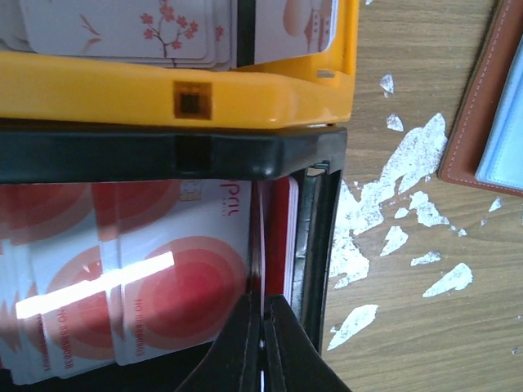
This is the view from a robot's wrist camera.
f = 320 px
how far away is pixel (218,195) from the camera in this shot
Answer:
Around 11 cm.
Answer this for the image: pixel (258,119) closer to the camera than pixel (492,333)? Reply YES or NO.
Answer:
YES
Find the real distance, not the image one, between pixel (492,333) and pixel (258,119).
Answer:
The distance is about 24 cm.
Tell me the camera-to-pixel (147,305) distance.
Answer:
Roughly 12 cm.
